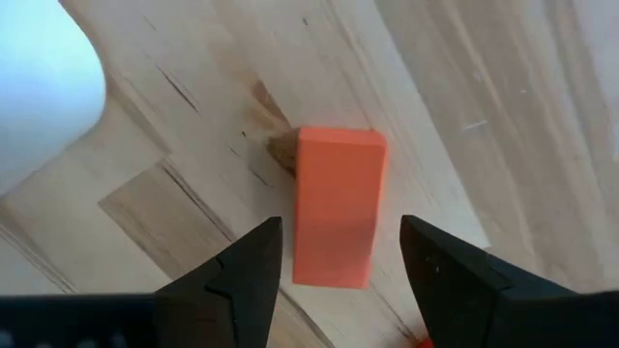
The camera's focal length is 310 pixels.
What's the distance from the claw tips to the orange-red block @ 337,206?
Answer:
0.8cm
